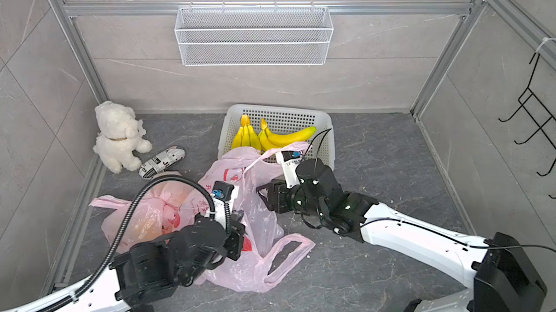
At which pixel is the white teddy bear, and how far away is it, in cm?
(120, 143), 99.4 cm
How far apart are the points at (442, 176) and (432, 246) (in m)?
0.738
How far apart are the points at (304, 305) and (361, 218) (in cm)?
36.5
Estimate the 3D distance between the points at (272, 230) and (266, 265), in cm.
9.3
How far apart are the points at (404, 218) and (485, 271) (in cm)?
13.2
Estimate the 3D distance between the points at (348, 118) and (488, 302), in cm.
84.6
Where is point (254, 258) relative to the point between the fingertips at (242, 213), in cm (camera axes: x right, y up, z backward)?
2.6, -11.0, -3.1
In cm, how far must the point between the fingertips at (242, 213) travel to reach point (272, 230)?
13.0
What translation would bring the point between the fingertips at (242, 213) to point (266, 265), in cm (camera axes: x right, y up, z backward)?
5.3, -12.1, -2.0
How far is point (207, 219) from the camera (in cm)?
50.9
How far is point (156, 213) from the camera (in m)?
0.794
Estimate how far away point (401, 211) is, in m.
0.969
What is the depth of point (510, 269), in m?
0.469
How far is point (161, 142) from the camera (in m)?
1.152
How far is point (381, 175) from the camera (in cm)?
106.7
